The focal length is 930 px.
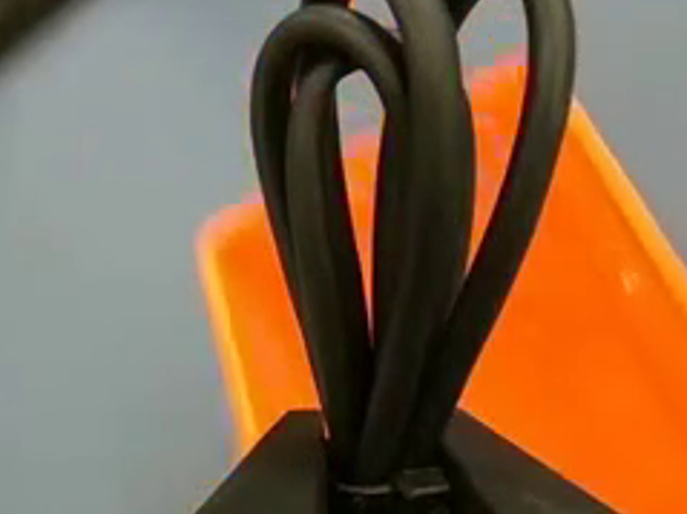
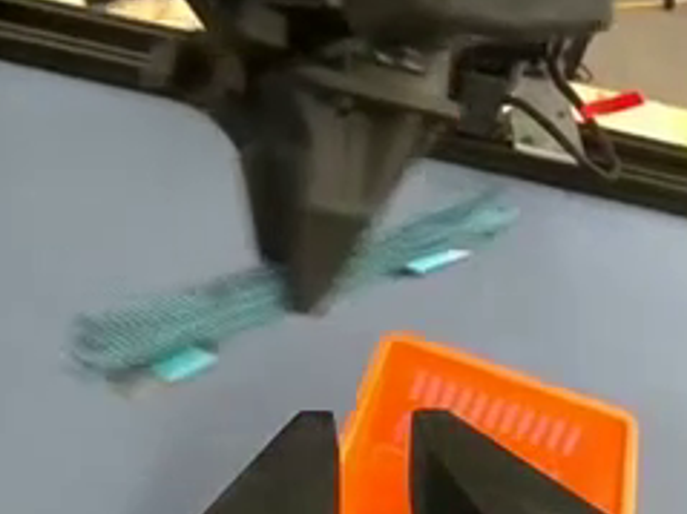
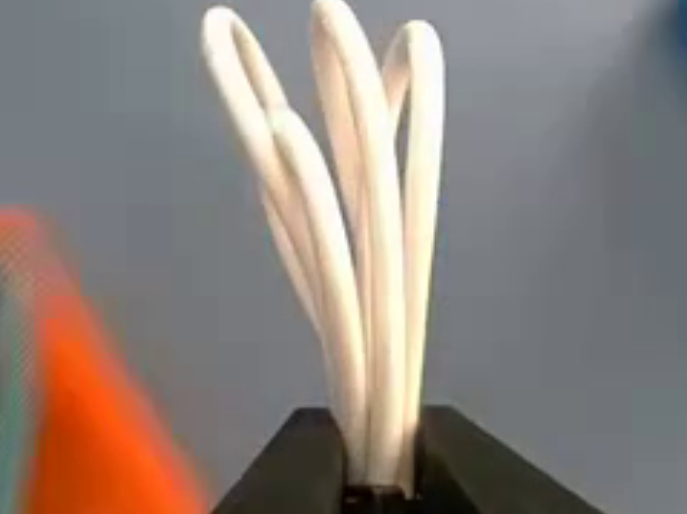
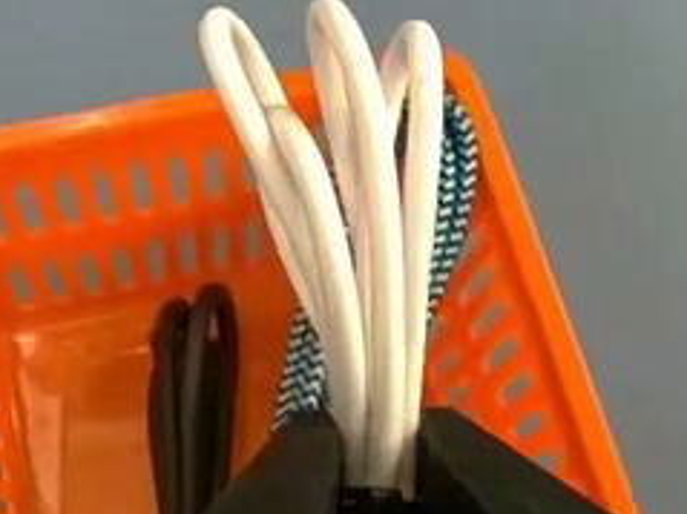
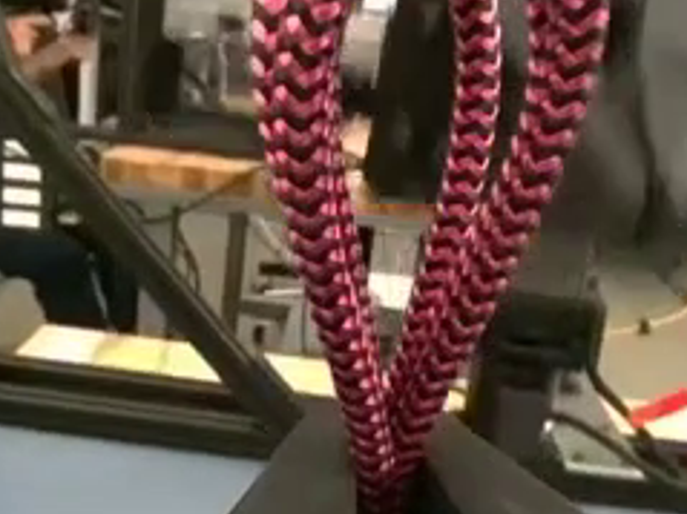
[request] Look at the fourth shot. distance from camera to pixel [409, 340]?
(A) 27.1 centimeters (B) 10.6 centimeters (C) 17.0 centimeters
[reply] (B) 10.6 centimeters
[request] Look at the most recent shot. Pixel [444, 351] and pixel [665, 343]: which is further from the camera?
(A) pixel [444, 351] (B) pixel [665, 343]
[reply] (B) pixel [665, 343]
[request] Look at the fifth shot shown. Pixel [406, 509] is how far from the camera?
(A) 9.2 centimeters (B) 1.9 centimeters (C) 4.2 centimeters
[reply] (A) 9.2 centimeters
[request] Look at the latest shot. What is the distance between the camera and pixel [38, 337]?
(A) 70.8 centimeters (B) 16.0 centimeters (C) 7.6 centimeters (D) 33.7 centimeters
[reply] (A) 70.8 centimeters
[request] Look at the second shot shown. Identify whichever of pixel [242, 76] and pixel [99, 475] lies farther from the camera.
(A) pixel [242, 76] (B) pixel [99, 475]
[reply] (B) pixel [99, 475]
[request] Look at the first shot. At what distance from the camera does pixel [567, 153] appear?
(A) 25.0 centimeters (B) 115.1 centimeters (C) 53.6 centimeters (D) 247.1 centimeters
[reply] (A) 25.0 centimeters
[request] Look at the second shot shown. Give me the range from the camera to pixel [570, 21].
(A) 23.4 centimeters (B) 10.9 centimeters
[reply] (A) 23.4 centimeters
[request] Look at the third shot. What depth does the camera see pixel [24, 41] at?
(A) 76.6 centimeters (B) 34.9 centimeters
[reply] (B) 34.9 centimeters
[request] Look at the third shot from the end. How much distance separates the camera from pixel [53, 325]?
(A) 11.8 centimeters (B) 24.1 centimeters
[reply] (B) 24.1 centimeters
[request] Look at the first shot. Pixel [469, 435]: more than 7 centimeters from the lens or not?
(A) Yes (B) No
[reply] (A) Yes
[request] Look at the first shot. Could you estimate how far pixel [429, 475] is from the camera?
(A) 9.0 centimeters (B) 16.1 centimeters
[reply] (A) 9.0 centimeters
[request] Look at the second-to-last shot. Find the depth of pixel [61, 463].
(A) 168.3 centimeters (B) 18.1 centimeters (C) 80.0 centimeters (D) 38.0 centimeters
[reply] (B) 18.1 centimeters
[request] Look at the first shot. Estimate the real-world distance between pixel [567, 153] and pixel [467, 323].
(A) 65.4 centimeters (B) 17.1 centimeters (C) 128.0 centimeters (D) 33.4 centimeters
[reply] (B) 17.1 centimeters
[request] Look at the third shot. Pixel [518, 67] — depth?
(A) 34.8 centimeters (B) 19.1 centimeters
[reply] (A) 34.8 centimeters
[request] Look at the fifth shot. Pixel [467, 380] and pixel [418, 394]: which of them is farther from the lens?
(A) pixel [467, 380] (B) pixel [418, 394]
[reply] (A) pixel [467, 380]
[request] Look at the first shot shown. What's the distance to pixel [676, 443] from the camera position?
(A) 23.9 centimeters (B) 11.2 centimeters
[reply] (A) 23.9 centimeters
